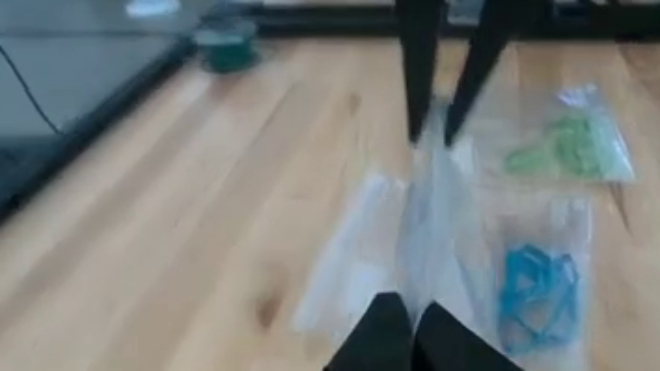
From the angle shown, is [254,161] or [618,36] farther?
[618,36]

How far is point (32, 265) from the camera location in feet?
1.321

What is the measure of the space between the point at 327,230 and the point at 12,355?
199 millimetres

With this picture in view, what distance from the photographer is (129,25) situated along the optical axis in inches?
126.65

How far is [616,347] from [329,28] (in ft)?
1.665

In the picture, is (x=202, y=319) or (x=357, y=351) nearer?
(x=357, y=351)

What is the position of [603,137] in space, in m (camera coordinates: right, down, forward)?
(0.215, -0.038, 0.470)

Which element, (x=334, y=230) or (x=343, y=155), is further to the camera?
(x=343, y=155)

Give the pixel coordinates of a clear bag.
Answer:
(431,226)

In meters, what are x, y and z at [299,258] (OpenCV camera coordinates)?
(-0.019, 0.046, 0.382)

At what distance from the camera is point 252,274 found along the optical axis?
37.2 cm

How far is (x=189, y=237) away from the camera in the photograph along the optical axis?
411 millimetres

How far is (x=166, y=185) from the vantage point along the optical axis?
0.472m

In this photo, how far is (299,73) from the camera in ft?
2.079

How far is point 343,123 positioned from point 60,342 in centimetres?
28.9

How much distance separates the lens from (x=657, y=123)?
48.0 centimetres

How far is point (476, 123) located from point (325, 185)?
148 millimetres

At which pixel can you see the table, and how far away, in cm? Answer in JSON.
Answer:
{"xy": [123, 291], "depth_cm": 37.1}

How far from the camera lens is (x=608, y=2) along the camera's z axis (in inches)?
25.26
